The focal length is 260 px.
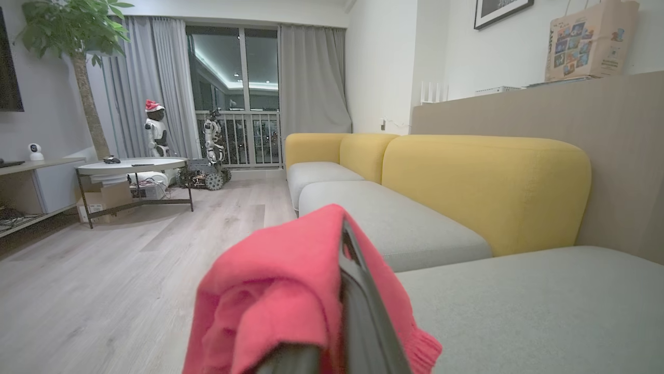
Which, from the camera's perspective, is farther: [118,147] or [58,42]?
[118,147]

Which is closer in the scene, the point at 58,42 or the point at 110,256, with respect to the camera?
the point at 110,256

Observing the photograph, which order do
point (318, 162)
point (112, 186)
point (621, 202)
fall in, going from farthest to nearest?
point (318, 162) → point (112, 186) → point (621, 202)

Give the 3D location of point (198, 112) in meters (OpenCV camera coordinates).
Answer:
(-1.862, -1.028, 3.619)

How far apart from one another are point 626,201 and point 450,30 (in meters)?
1.773

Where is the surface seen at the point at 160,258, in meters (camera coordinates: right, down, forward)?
(-0.984, 0.416, 1.482)

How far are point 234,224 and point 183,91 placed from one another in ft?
7.660

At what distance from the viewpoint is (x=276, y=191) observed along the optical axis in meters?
2.991

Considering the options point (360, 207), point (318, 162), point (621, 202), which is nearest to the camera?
point (621, 202)

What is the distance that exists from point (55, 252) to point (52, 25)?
188.3 cm

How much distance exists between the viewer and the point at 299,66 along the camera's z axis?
3567 millimetres

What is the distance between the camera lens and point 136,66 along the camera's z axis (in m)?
3.047

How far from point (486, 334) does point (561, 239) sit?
624 millimetres

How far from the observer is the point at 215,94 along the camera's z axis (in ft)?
12.124

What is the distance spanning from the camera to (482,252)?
0.867m

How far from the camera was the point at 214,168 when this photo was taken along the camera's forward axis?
10.333ft

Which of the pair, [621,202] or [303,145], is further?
[303,145]

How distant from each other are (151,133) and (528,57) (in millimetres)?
3538

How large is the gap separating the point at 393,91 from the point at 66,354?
8.381ft

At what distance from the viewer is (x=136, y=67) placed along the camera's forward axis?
120.29 inches

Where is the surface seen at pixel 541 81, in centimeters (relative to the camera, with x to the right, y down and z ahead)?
(107.6, -53.7, 130.5)

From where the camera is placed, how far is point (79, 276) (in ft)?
4.250

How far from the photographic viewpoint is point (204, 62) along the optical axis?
360.3 cm
